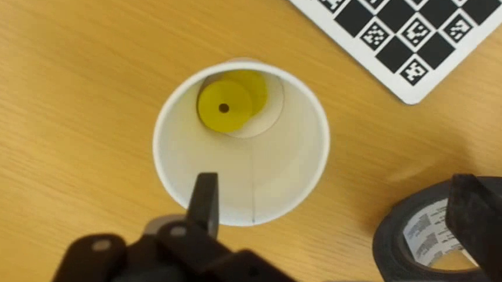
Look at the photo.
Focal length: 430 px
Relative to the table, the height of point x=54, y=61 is 0 mm.
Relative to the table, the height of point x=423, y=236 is 25 mm.
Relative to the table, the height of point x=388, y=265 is 61 mm.
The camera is 307 mm above the table.
